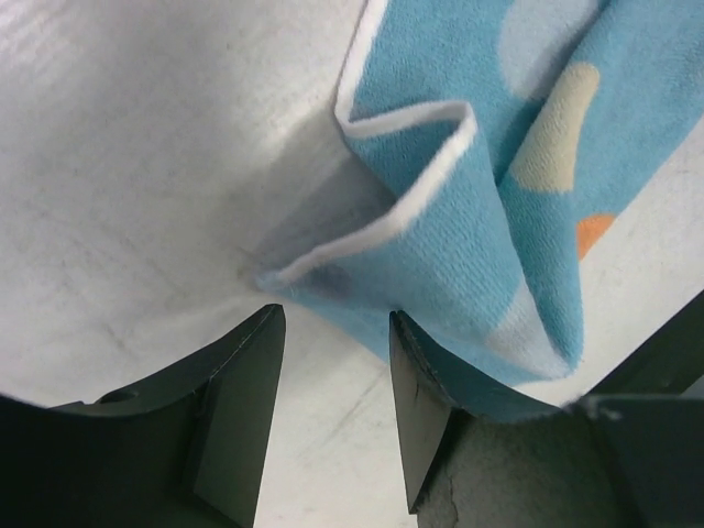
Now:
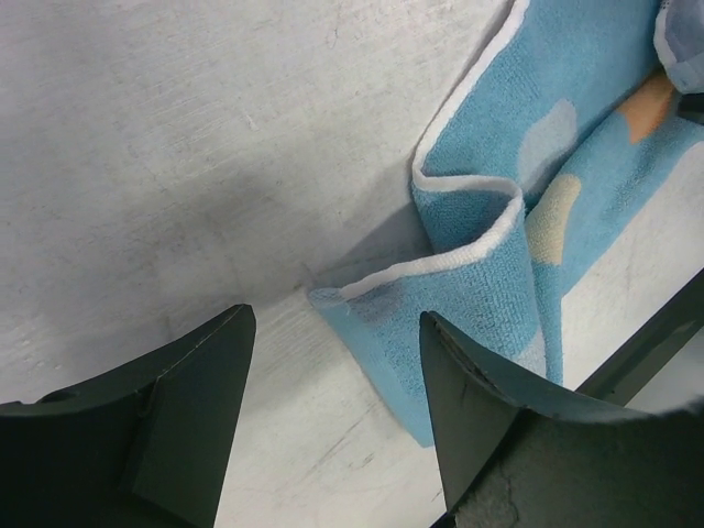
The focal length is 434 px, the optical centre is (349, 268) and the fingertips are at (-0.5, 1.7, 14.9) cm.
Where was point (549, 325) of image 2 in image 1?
[560, 268]
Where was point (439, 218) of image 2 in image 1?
[386, 166]
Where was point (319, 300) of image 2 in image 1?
[266, 284]
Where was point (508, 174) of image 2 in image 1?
[489, 84]
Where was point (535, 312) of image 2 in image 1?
[515, 265]
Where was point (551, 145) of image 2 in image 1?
[553, 26]
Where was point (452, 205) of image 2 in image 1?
[400, 147]
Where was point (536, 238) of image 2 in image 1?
[535, 161]
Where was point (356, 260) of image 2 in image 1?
[304, 230]
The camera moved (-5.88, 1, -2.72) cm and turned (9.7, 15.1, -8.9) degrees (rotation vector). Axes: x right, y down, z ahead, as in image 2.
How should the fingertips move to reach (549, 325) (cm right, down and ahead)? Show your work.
In image 1: (560, 268)
Lens distortion: small
Without the rotation = (560, 268) rotated by (-9.7, -15.1, 8.9) degrees = (427, 361)
Shift in x = 427 − 549 = -122 px
Pixels from centre = 427 − 349 = 78 px
Depth = (focal length × move right − pixels from centre × move ahead) ÷ shift = (434 × (-5.88) − 78 × (-2.72)) ÷ (-122) = (-2551.92 − (-212.16)) ÷ (-122) = -2339.76 ÷ (-122) = 19.2 cm
Right of the camera = (x − centre x) × depth ÷ focal length = (549 − 349) × 19.2 ÷ 434 = 8.8 cm
Down from the camera = (y − centre y) × depth ÷ focal length = (325 − 268) × 19.2 ÷ 434 = 2.5 cm
Offset = (right, down, depth) − fingertips = (8.8, 2.5, 19.2) − (-0.5, 1.7, 14.9) = (9.3, 0.8, 4.3) cm
If I closed now, would that point be between the fingertips? no
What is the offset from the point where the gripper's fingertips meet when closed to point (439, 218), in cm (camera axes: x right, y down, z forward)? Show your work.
In image 1: (386, 166)
Lens distortion: small
Without the rotation = (386, 166) rotated by (-9.7, -15.1, 8.9) degrees = (281, 239)
Shift in x = 281 − 439 = -158 px
Pixels from centre = 281 − 349 = -68 px
Depth = (focal length × move right − pixels from centre × move ahead) ÷ shift = (434 × (-5.88) − (-68) × (-2.72)) ÷ (-158) = (-2551.92 − 184.96) ÷ (-158) = -2736.88 ÷ (-158) = 17.3 cm
Right of the camera = (x − centre x) × depth ÷ focal length = (439 − 349) × 17.3 ÷ 434 = 3.6 cm
Down from the camera = (y − centre y) × depth ÷ focal length = (218 − 268) × 17.3 ÷ 434 = -2.0 cm
Offset = (right, down, depth) − fingertips = (3.6, -2.0, 17.3) − (-0.5, 1.7, 14.9) = (4.1, -3.7, 2.4) cm
If I closed now, would that point be between the fingertips? no
